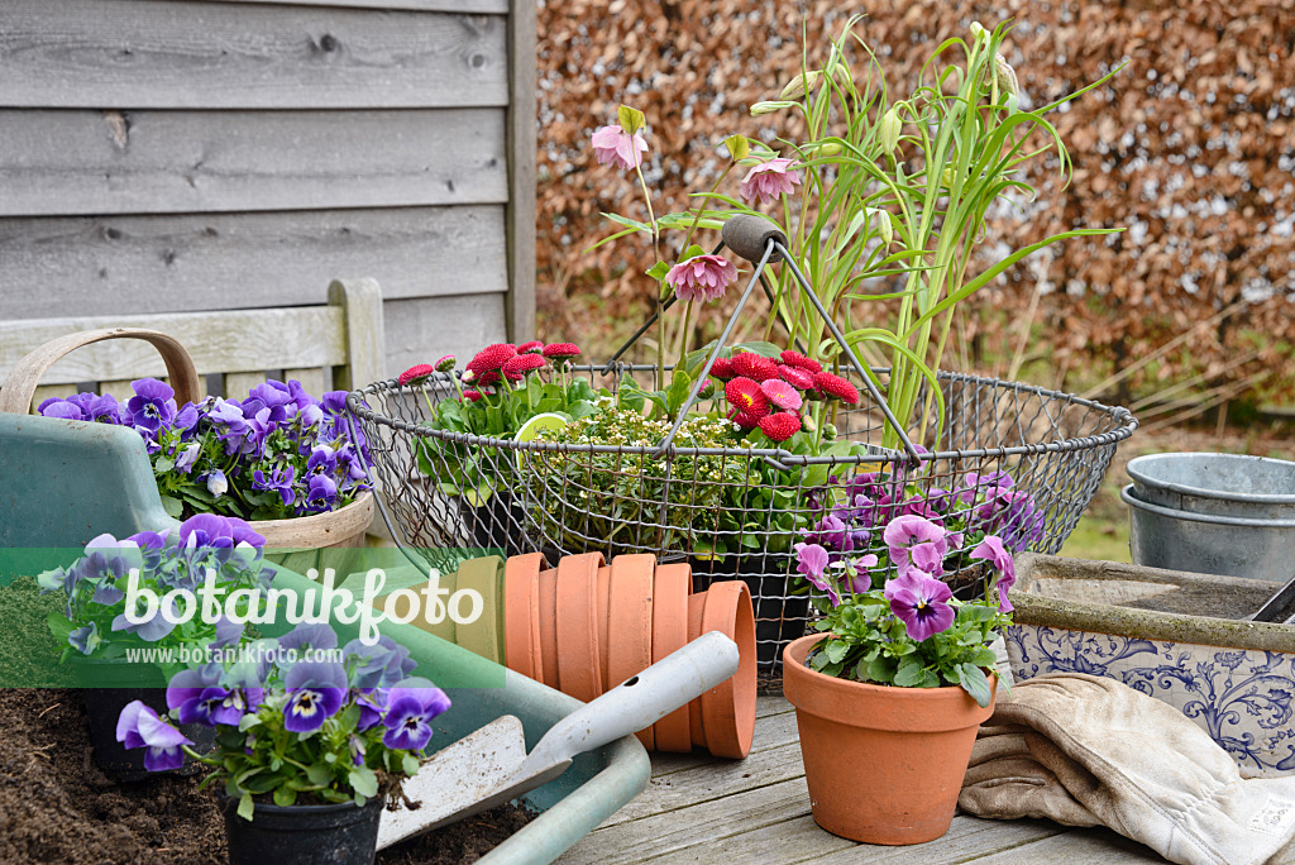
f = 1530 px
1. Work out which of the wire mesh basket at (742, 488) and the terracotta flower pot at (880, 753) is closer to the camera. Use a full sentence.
Looking at the wire mesh basket at (742, 488) and the terracotta flower pot at (880, 753), the camera sits closer to the terracotta flower pot.
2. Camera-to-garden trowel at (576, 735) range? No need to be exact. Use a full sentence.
The garden trowel at (576, 735) has a depth from the camera of 74 cm.
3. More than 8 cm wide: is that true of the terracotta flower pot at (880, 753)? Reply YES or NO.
YES
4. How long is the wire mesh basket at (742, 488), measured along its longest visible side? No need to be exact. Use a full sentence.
The object referred to as the wire mesh basket at (742, 488) is roughly 46 cm long.
